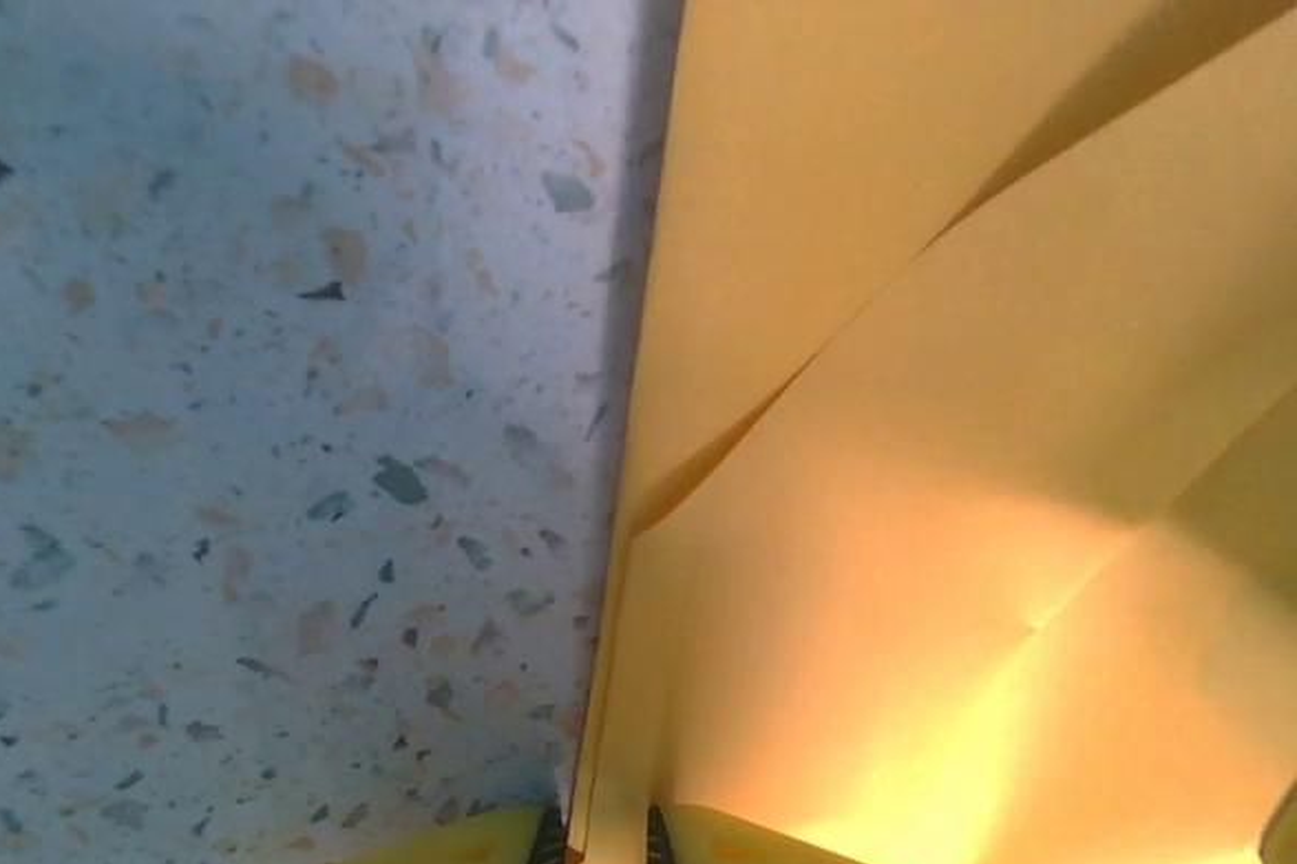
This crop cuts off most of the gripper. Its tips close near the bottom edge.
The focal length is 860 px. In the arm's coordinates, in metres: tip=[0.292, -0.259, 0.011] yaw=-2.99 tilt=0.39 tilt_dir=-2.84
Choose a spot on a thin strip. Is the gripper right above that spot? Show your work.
Thin strip: at (597, 851)
Where the gripper would land: (601, 845)
Offset right in the image ≈ 0.000 m
Offset up in the image ≈ -0.001 m
Image right, in the arm's axes = (cos(yaw), sin(yaw)) = (cos(-2.99), sin(-2.99)) = (-0.989, -0.151)
Image up, in the arm's axes = (-sin(yaw), cos(yaw)) = (0.151, -0.989)
Move = offset right × image right + offset up × image up = 0.000 × (-0.989, -0.151) + (-0.001) × (0.151, -0.989) = (0.000, 0.001) m
Target = tip + move = (0.292, -0.259) + (0.000, 0.001) = (0.292, -0.258) m
Length of the move = √(0.000² + 0.001²) = 0.001 m
Lined up (within 0.02 m)? 0.001 < 0.02, so yes
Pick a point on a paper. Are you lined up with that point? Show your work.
Paper: at (924, 553)
Where the gripper would land: (601, 845)
Offset right in the image ≈ 0.034 m
Offset up in the image ≈ 0.031 m
Image right, in the arm's axes = (cos(yaw), sin(yaw)) = (cos(-2.99), sin(-2.99)) = (-0.989, -0.151)
Image up, in the arm's axes = (-sin(yaw), cos(yaw)) = (0.151, -0.989)
Move = offset right × image right + offset up × image up = 0.034 × (-0.989, -0.151) + 0.031 × (0.151, -0.989) = (-0.029, -0.036) m
Target = tip + move = (0.292, -0.259) + (-0.029, -0.036) = (0.263, -0.295) m
Length of the move = √((-0.029)² + (-0.036)²) = 0.046 m
Lined up (within 0.02 m)? 0.046 ≥ 0.02, so no
